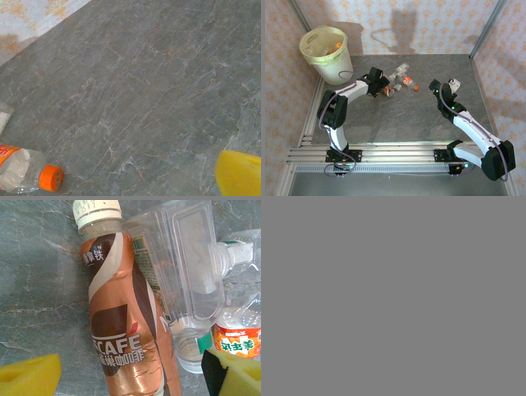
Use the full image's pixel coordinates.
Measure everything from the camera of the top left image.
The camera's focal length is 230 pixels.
- Move the end effector until it points at the orange-labelled bottle seen at column 18, row 168 — how far in each direction, sideways and vertical, in millimeters? Count right and up as positive.
= (-114, -168)
- Would the gripper still be short of the orange-labelled bottle seen at column 18, row 168 after advancing 400 millimetres in the direction it points?
= No
